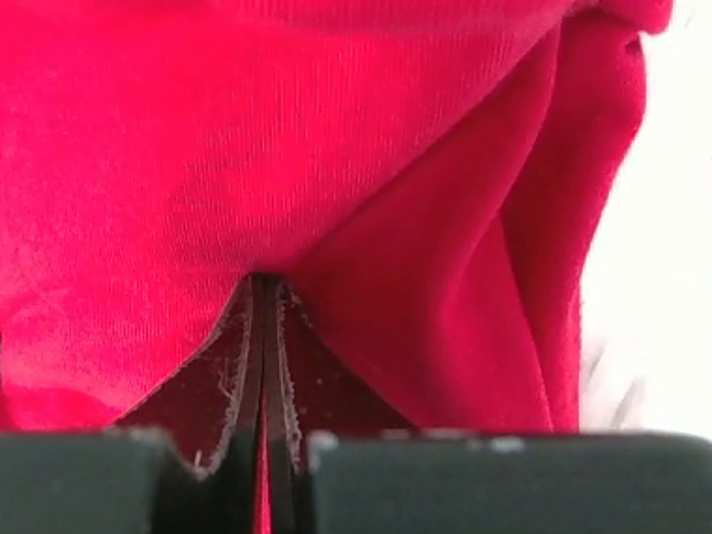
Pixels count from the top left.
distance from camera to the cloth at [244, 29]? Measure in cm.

approximately 11.0 cm

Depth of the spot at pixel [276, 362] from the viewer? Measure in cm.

approximately 10.2 cm

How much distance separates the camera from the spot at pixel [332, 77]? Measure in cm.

approximately 11.3 cm

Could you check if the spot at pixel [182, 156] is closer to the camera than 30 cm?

yes

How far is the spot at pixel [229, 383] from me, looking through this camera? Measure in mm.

approximately 94 mm

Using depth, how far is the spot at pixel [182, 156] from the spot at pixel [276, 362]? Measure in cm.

approximately 4.1 cm

